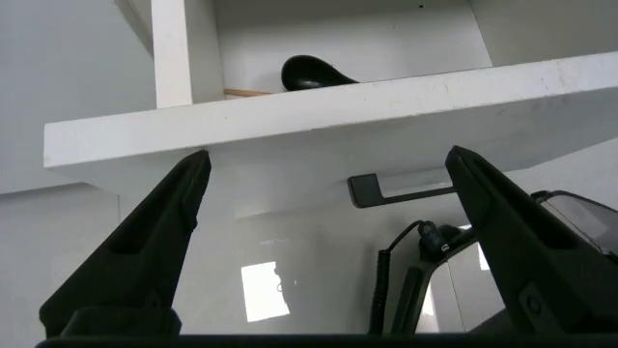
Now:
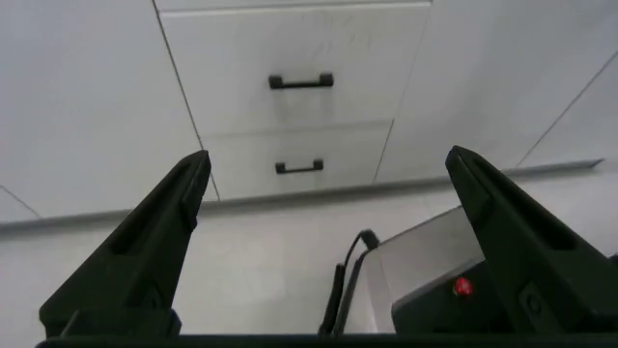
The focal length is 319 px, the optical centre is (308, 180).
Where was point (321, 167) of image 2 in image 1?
hidden
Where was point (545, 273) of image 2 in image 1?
on the gripper
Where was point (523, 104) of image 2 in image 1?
out of view
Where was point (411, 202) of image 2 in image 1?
hidden
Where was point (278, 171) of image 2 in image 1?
hidden
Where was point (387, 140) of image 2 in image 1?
hidden
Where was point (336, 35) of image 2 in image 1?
out of view
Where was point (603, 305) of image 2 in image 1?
on the gripper
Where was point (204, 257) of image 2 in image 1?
[216, 242]
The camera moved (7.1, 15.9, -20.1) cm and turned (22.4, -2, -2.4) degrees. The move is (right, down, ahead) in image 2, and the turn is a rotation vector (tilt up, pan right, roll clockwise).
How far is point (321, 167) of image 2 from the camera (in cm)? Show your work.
Match in image 1: hidden, so can't triangulate
Depth by eye ≈ 66.2 cm
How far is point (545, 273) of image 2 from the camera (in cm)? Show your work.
Match in image 1: it moves with the camera, so can't triangulate
Depth by eye ≈ 7.6 cm
